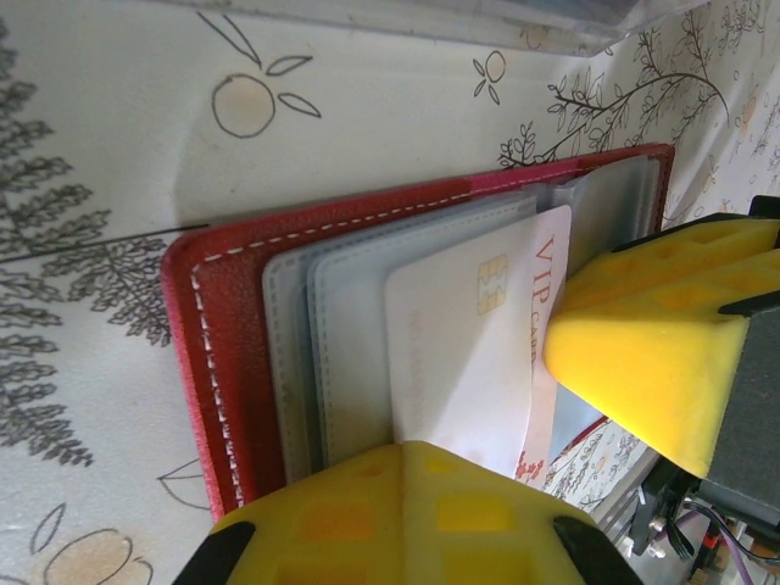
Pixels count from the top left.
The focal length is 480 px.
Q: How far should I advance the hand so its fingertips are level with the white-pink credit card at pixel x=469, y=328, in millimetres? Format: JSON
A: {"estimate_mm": 14}
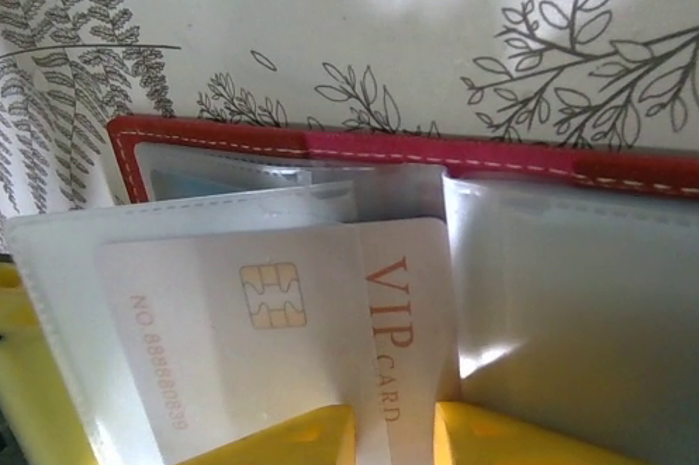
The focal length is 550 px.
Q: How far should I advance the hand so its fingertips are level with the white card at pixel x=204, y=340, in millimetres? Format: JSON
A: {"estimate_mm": 7}
